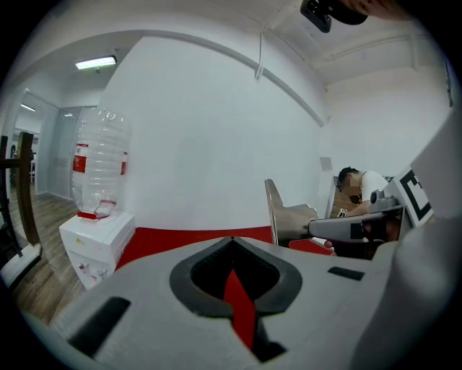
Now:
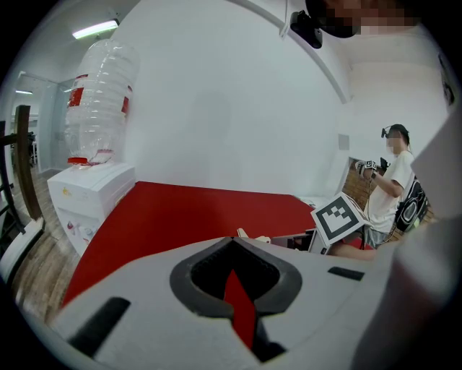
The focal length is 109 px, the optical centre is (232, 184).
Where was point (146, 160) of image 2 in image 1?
[143, 209]
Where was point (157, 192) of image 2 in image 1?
[155, 238]
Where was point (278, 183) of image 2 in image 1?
[264, 216]
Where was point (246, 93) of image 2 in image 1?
[226, 144]
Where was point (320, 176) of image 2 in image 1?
[306, 200]
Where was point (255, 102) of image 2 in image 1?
[235, 151]
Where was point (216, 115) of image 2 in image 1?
[201, 167]
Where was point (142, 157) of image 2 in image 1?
[140, 206]
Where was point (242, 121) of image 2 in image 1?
[225, 169]
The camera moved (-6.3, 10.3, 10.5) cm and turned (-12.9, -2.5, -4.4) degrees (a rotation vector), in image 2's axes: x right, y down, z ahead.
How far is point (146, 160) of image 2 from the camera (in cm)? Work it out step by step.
Same point in image 1: (143, 209)
Lens distortion: too large to triangulate
Estimated depth ≈ 45.4 cm
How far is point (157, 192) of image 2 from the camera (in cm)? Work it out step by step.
Same point in image 1: (155, 238)
Lens distortion: too large to triangulate
Estimated depth ≈ 43.3 cm
